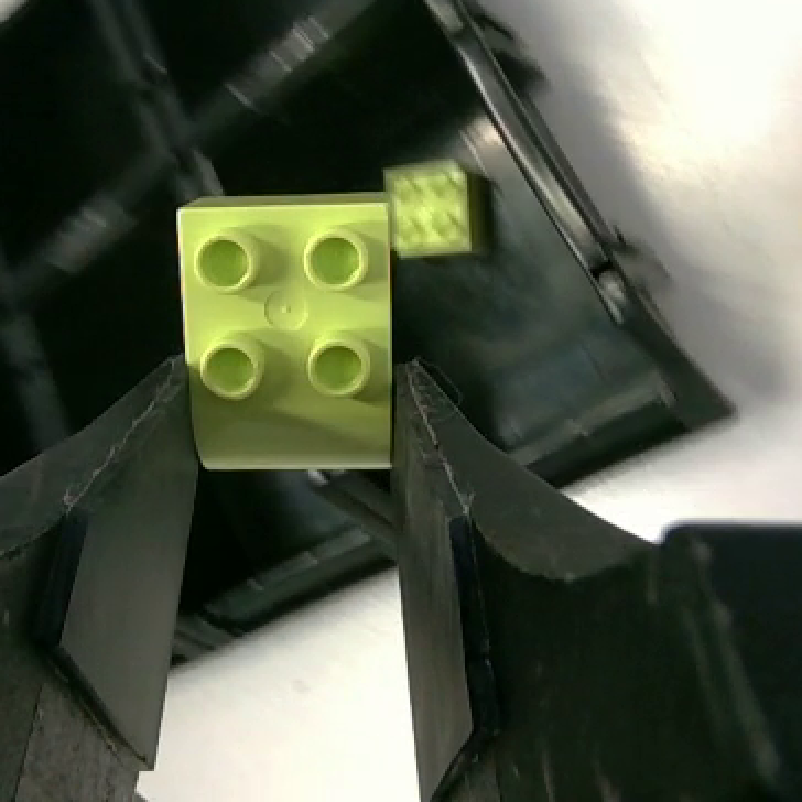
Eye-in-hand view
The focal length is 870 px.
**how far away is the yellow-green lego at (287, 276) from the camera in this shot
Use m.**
Roughly 0.134 meters

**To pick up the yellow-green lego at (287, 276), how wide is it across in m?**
Roughly 0.032 meters

